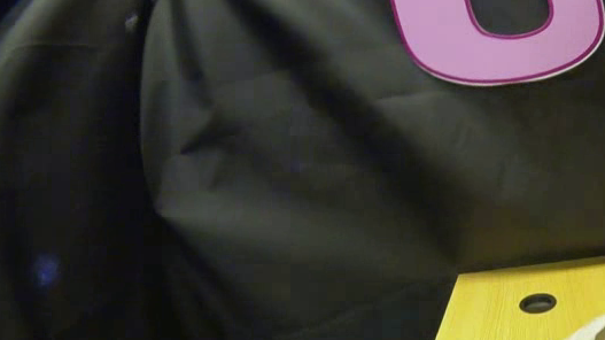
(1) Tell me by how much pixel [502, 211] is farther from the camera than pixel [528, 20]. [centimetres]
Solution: 8.5cm
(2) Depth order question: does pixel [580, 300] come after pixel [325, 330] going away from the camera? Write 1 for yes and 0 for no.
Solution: 0
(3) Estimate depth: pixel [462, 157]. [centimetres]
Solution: 47.7cm
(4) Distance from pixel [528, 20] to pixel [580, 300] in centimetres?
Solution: 44.0cm
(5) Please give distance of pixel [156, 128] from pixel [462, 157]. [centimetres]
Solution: 49.7cm
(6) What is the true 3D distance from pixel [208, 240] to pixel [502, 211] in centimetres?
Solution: 46.2cm
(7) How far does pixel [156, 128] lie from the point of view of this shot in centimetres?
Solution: 60.4cm
